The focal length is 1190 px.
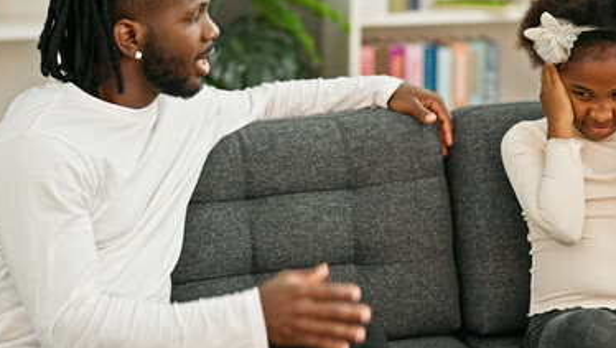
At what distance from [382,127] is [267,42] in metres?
1.49

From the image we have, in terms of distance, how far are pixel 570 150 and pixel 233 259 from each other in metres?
0.61

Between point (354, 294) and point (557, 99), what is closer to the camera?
point (354, 294)

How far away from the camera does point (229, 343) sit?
61.9 inches

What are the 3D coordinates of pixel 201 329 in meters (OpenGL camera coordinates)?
(-0.14, -0.20, -1.57)

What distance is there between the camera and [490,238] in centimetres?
216

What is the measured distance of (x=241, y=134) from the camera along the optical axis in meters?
2.08

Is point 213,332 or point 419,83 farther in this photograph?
point 419,83

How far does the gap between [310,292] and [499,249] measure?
70cm

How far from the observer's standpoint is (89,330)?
156cm

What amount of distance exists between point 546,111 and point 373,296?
0.45 metres

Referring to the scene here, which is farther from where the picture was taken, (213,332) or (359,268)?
(359,268)

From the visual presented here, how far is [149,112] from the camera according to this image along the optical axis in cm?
185

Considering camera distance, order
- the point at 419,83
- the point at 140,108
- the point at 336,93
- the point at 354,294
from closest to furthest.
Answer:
1. the point at 354,294
2. the point at 140,108
3. the point at 336,93
4. the point at 419,83

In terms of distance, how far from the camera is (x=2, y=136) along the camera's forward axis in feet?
5.42

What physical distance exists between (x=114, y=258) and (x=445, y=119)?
721 millimetres

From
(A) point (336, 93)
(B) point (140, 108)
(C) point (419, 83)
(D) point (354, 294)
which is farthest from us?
(C) point (419, 83)

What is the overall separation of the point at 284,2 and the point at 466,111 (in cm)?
174

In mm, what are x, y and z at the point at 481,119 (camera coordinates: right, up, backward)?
(323, 101, -2208)

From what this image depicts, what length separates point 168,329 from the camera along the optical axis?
1567 millimetres

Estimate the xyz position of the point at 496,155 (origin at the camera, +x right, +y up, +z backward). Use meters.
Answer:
(0.35, 0.03, -2.18)

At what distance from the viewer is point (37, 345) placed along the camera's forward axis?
1.68m

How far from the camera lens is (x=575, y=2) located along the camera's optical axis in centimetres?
207
